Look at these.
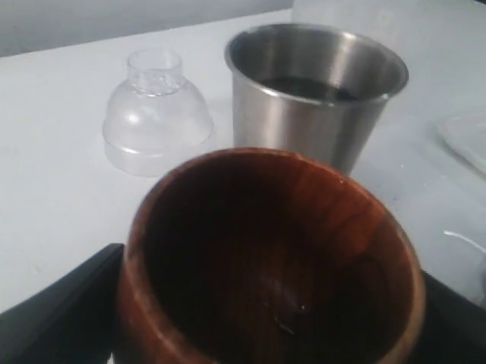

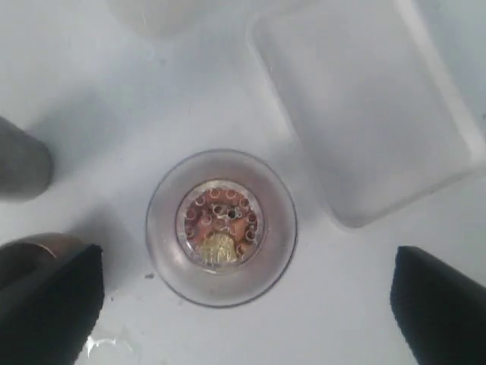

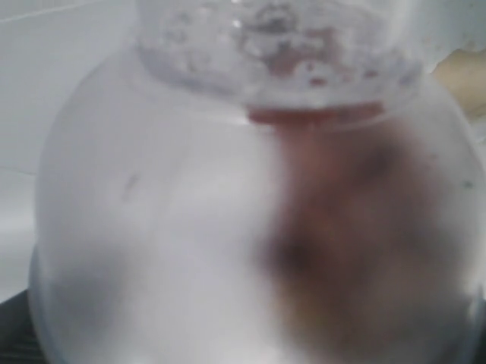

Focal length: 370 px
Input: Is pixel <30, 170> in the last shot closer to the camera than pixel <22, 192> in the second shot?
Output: no
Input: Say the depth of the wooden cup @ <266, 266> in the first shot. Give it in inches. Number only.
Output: 5.1
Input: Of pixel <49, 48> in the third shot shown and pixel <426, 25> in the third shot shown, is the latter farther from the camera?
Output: yes
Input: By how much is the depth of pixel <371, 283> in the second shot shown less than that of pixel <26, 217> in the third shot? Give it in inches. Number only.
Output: 2.5
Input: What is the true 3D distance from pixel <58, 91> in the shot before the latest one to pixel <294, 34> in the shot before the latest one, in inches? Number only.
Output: 9.6
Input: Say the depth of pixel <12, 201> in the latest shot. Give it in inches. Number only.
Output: 15.8
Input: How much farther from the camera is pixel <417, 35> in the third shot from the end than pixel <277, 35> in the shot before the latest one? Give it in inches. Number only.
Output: 6.8
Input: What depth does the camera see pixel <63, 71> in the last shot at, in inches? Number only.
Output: 13.6
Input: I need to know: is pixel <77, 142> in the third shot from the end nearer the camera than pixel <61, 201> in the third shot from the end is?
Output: no
